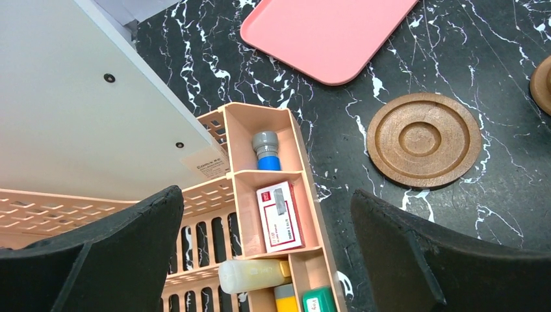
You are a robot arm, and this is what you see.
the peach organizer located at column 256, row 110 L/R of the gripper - Left
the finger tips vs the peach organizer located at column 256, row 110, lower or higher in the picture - Lower
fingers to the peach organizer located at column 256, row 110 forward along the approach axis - 169 millimetres
